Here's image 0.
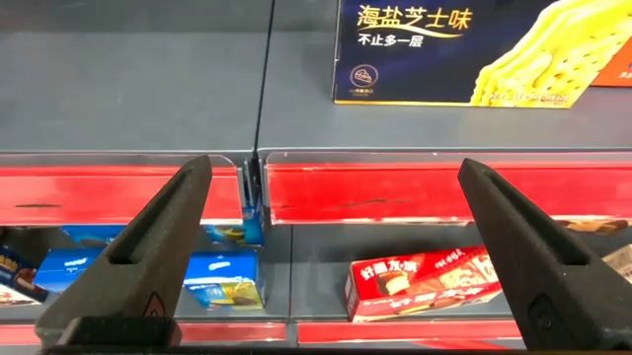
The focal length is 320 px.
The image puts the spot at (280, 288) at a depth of 56 cm.
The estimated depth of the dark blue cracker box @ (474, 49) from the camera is 19 cm.
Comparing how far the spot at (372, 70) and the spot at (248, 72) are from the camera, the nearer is the spot at (372, 70).
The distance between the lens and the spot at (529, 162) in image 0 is 20 cm.
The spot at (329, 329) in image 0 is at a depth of 54 cm.
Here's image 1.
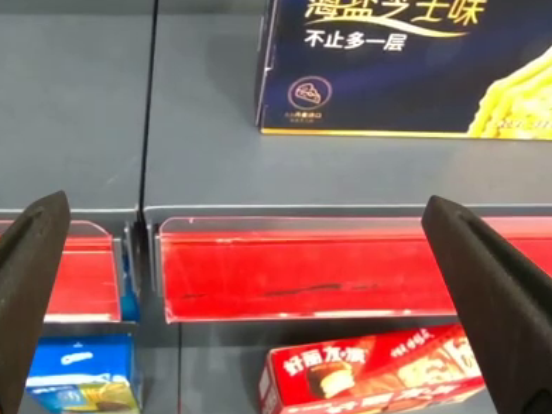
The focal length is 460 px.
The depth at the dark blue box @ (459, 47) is 19 cm.
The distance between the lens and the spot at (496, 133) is 23 cm.
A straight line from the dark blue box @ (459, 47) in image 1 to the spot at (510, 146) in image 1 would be 6 cm long.
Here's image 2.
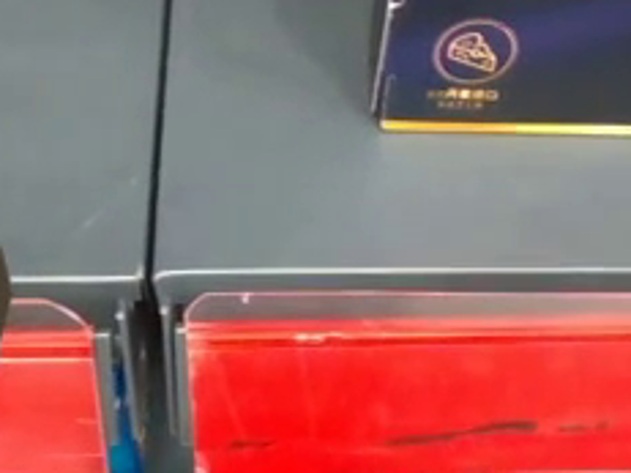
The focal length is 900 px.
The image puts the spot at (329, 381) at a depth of 19 cm.
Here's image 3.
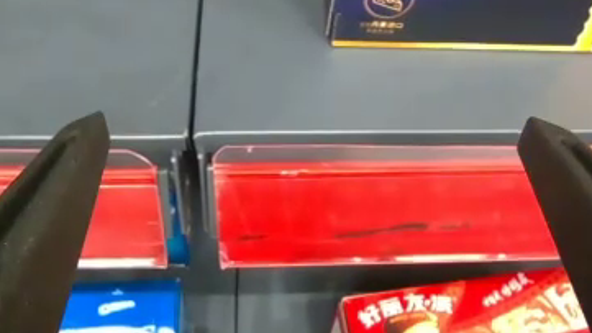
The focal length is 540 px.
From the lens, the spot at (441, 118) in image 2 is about 21 cm away.
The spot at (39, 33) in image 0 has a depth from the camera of 27 cm.
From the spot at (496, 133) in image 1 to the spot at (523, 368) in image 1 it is 16 cm.
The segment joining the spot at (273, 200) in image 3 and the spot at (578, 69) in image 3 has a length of 13 cm.
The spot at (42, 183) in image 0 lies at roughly 20 cm from the camera.
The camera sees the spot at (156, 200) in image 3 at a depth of 19 cm.
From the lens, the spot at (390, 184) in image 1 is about 21 cm away.
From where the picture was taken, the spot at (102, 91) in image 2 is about 22 cm away.
